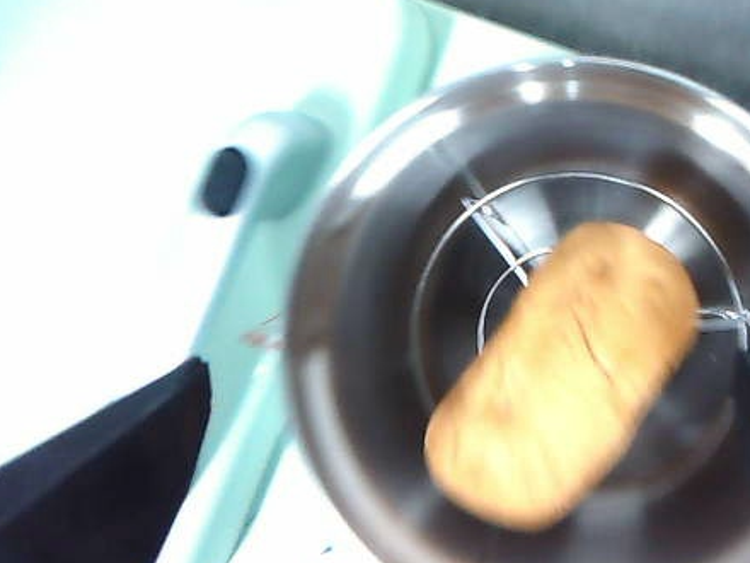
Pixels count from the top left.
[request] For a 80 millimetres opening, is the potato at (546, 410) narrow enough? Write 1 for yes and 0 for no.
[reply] 1
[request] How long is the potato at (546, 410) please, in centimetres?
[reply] 8.8 centimetres end to end.
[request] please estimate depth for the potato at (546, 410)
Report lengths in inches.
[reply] Around 7.8 inches.
